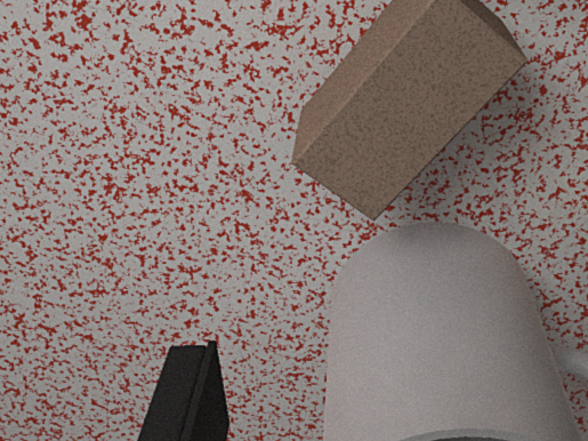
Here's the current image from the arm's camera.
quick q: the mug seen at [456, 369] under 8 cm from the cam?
Nope.

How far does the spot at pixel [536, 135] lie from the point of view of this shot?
About 23.8 cm.

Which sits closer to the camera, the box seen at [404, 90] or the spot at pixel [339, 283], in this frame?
The box seen at [404, 90].

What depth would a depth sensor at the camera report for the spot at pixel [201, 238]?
About 27.1 cm.

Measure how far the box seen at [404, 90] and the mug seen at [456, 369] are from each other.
About 7.8 cm.

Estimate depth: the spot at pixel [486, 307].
About 21.7 cm.

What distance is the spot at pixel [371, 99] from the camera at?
About 19.2 cm.

